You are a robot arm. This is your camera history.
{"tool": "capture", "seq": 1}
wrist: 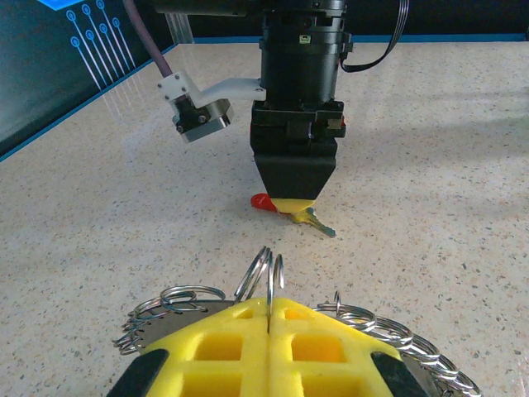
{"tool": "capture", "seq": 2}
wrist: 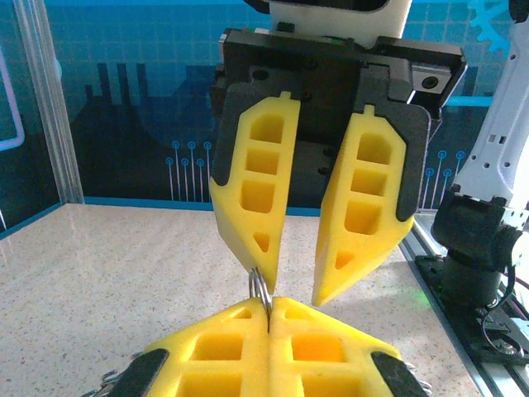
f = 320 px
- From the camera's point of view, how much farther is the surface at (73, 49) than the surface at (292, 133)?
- 56.3 cm
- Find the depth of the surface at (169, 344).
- 6.7 cm
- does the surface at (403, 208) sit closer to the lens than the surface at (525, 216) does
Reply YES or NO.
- YES
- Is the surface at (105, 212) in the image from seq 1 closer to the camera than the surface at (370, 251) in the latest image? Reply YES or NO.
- NO
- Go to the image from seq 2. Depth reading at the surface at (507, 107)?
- 33.5 cm
